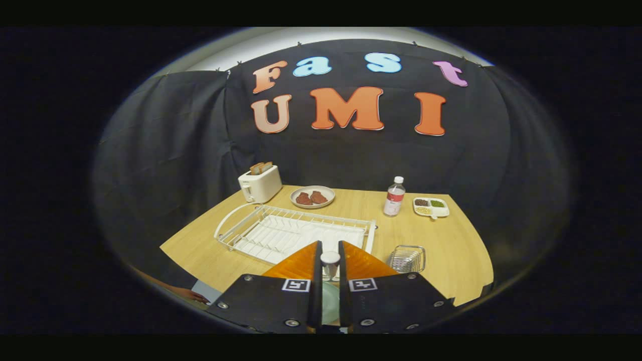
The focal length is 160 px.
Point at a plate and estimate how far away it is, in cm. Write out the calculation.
Location: (328, 193)
Edge pixels: (290, 197), (334, 197)
Size in the image = 334 - 290 = 44 px
Real size ≈ 19.7 cm
Distance from the camera = focal length · real size / size in the image = 160 · 19.7 / 44 = 71.6 cm
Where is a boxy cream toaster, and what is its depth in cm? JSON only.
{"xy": [262, 186], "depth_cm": 66.6}
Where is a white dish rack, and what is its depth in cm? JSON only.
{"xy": [275, 231], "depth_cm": 51.3}
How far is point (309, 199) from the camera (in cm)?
70.0
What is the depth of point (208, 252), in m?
0.398
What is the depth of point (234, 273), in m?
0.343
